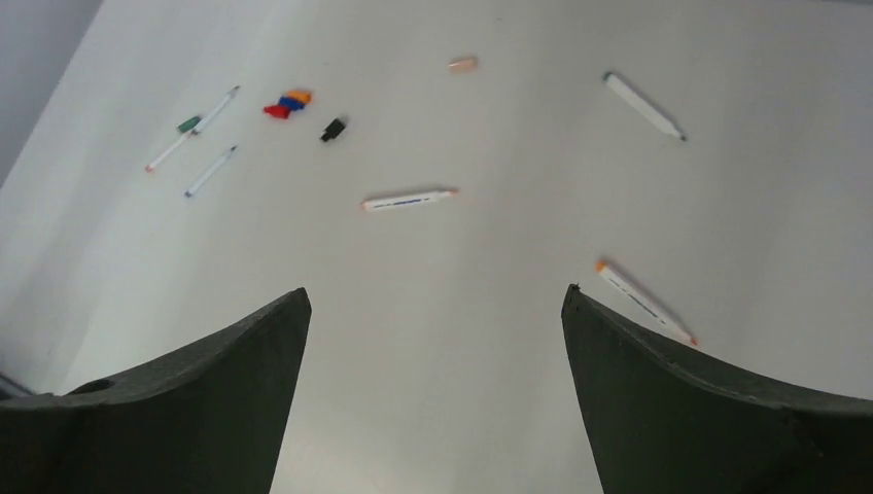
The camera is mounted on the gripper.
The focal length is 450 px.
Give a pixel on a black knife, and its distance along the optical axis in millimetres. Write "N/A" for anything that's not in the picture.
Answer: N/A
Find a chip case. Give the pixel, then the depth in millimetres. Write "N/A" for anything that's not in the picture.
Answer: N/A
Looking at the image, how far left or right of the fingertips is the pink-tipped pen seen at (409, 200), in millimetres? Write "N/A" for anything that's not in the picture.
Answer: 33 to the left
